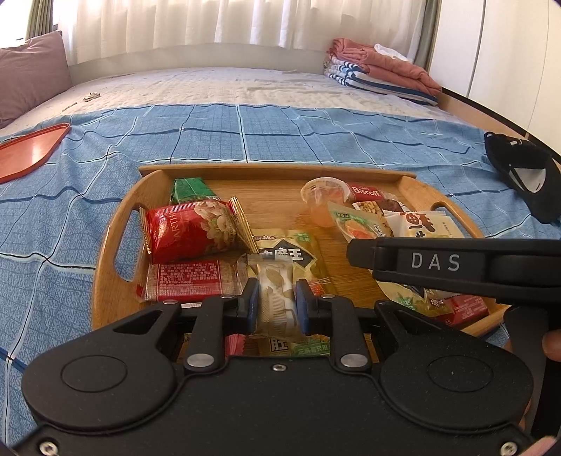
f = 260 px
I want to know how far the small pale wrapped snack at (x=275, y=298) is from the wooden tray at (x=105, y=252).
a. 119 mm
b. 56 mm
a
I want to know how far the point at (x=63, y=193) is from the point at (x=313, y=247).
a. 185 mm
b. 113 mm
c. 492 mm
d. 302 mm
d
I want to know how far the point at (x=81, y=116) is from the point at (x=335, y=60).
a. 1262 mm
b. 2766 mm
a
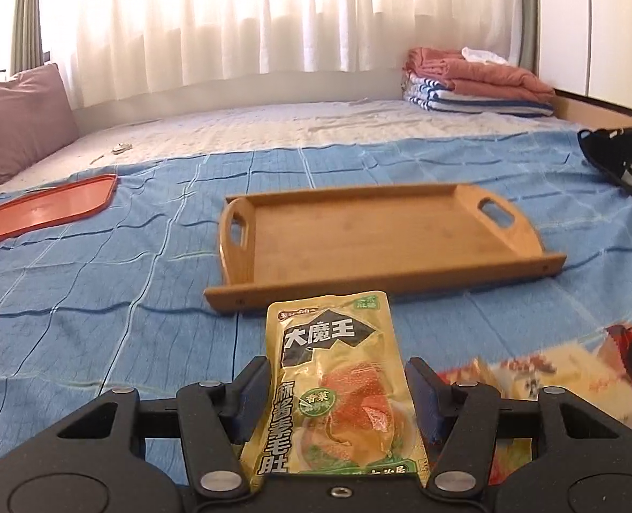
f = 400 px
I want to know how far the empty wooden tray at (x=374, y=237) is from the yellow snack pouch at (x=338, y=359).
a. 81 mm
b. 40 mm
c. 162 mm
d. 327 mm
d
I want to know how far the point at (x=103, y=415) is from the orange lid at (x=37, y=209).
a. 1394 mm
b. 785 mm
b
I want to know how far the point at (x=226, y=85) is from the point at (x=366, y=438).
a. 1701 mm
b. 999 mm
a
